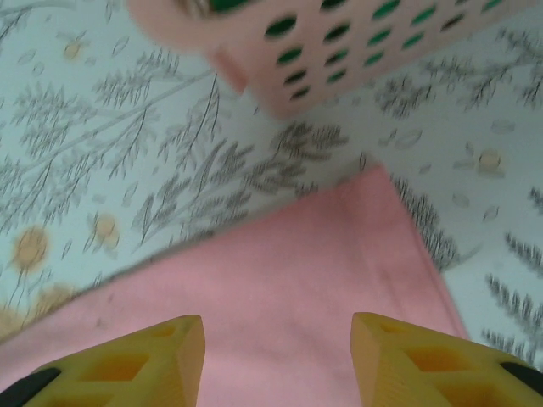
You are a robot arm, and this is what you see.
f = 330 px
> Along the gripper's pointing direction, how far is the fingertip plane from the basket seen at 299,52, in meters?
The basket seen at 299,52: 0.035 meters.
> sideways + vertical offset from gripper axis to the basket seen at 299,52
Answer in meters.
Move the gripper 0.006 meters right and 0.071 meters up.
